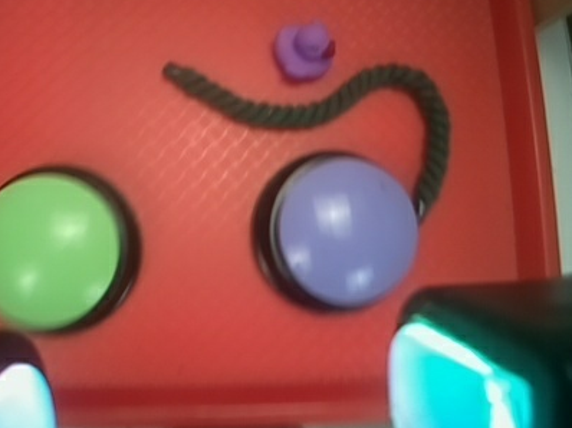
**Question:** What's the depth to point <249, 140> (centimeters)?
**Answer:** 26.9

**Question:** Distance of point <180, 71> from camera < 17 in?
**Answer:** Yep

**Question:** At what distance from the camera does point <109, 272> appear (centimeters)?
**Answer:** 22.5

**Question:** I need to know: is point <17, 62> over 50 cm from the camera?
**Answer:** Nope

